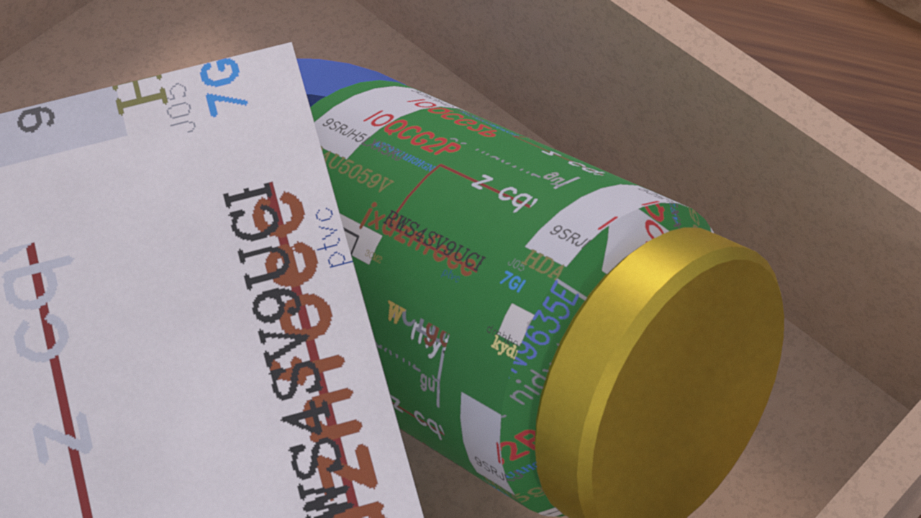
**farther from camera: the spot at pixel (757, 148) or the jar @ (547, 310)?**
The spot at pixel (757, 148) is deeper.

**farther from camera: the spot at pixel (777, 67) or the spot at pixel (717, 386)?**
The spot at pixel (777, 67) is deeper.

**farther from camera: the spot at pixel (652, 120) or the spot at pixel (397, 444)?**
The spot at pixel (652, 120) is deeper.

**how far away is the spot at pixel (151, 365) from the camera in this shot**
Approximately 0.322 metres.

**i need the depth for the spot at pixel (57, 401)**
Close to 0.320 metres.

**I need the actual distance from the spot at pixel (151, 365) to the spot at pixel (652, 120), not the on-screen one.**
Close to 0.176 metres.

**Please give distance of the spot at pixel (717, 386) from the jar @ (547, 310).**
Best guess: 0.045 metres.

